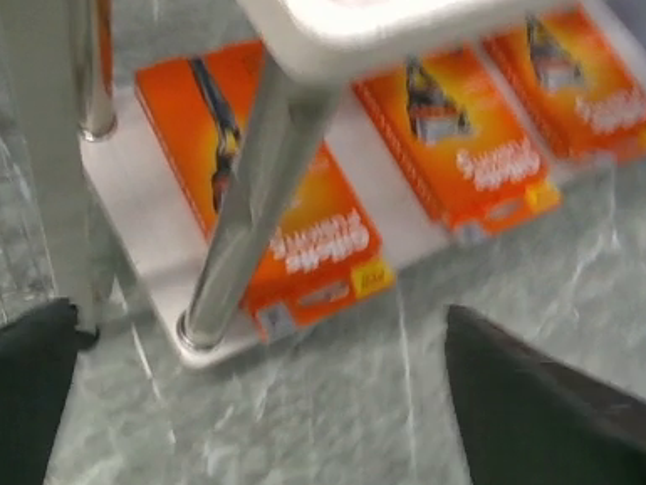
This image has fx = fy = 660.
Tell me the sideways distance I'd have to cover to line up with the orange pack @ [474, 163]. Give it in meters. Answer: Close to 0.14 meters to the right.
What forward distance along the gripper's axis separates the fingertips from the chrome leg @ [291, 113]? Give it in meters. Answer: About 0.06 meters, forward only.
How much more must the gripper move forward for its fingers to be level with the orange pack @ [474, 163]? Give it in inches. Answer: The orange pack @ [474, 163] is 10 inches ahead.
